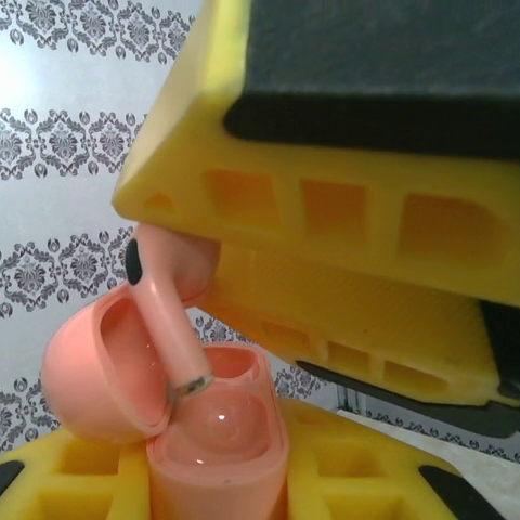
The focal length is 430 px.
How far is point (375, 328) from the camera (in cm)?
6.9
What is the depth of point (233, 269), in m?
0.082
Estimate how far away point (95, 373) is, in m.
0.053
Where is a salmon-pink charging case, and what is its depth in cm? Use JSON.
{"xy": [105, 384], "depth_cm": 5.3}
